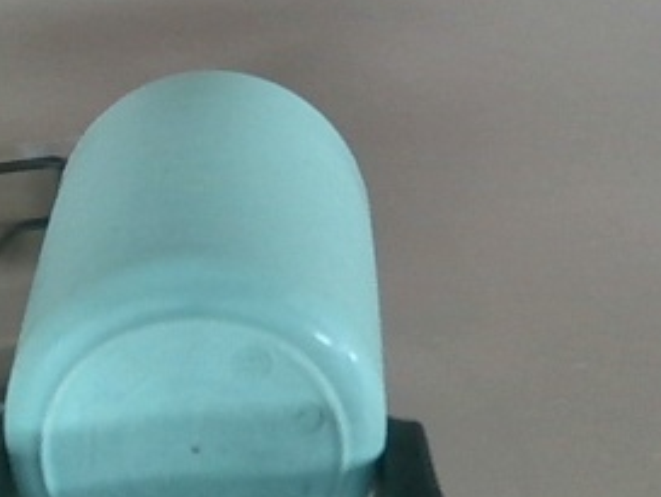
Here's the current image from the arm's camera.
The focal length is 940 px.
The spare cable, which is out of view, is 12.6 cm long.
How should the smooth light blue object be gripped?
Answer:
Gently, by its opposite sides
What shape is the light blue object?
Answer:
Roughly cylindrical, with a round base
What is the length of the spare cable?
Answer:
The spare cable is 12.6 cm long.
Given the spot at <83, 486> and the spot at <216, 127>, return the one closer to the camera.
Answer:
the spot at <83, 486>
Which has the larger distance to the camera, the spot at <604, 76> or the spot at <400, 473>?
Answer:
the spot at <604, 76>
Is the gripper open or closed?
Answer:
The gripper is open, with its dark fingers spread to either side of the light blue object.
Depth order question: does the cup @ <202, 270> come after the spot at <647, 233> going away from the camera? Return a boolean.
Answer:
false
